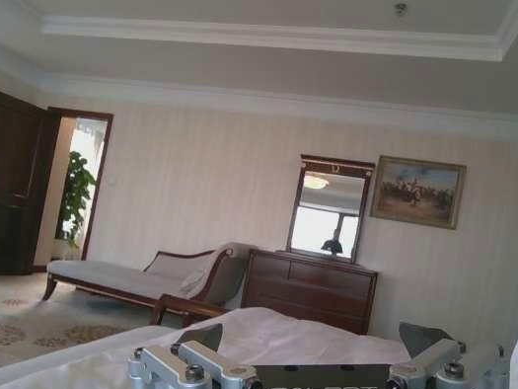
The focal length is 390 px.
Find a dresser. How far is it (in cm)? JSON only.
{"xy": [330, 291], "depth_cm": 330.9}
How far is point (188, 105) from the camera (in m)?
4.212
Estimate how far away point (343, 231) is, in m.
3.748
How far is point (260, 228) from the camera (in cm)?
396.1
